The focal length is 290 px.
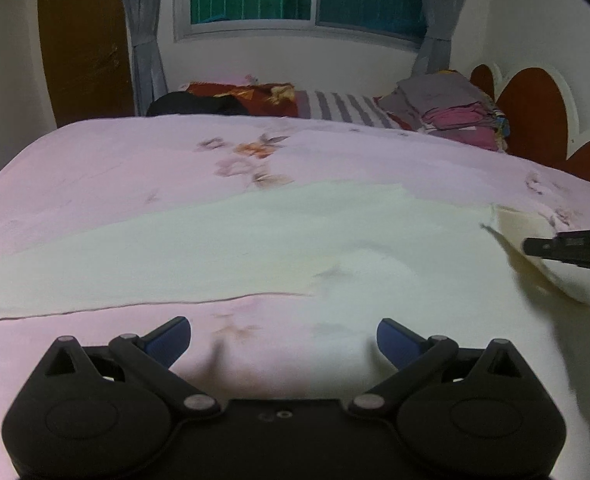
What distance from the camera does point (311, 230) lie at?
0.289m

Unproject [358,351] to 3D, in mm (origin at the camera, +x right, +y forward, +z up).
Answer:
(48, 197, -82)

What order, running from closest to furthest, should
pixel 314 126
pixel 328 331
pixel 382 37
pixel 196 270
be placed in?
1. pixel 328 331
2. pixel 196 270
3. pixel 314 126
4. pixel 382 37

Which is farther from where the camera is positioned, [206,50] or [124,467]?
[206,50]

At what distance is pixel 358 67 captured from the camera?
1625mm

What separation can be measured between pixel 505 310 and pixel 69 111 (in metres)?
2.628

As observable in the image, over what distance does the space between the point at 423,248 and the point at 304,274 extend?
5.33 inches

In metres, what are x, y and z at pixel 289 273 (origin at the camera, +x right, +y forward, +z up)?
(-0.004, 0.247, -0.028)

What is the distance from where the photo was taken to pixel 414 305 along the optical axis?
9.04 inches

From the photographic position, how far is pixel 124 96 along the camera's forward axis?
1571 mm

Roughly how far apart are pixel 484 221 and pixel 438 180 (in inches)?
3.90

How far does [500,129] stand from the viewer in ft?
3.853

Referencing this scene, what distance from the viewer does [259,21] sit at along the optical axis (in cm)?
143.2

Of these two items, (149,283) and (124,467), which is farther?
(149,283)

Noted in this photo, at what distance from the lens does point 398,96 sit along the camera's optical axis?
4.969 ft

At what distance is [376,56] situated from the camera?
5.156 feet

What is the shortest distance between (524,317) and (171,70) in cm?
209.7

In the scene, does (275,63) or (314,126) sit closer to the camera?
(314,126)

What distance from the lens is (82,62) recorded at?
1.336 meters

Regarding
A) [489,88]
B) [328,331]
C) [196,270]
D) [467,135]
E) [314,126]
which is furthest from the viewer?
[489,88]

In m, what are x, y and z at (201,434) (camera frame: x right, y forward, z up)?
(-0.019, 0.047, -0.040)

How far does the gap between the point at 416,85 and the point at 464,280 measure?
161.2 centimetres

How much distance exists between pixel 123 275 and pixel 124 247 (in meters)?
0.038
